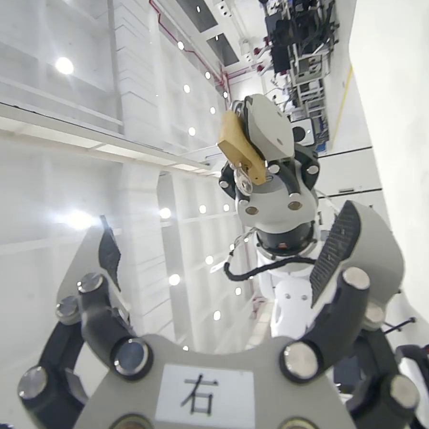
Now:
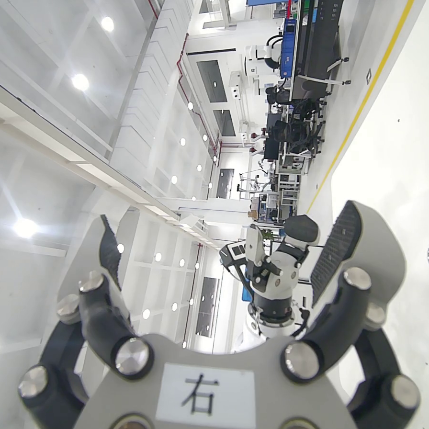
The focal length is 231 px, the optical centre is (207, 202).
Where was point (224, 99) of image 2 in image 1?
[214, 23]
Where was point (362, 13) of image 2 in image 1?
out of view
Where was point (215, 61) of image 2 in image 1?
out of view
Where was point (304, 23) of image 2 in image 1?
out of view
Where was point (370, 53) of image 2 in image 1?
out of view
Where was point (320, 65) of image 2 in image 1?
out of view
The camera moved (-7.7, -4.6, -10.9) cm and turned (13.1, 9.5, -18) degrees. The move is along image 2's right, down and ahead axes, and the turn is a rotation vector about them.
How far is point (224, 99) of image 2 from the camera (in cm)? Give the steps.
Match in image 1: (214, 23)
Lens distortion: too large to triangulate
Depth by eye ≈ 619.0 cm
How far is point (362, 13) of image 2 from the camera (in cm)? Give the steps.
Match in image 1: out of view, so can't triangulate
Depth by eye ≈ 233.3 cm
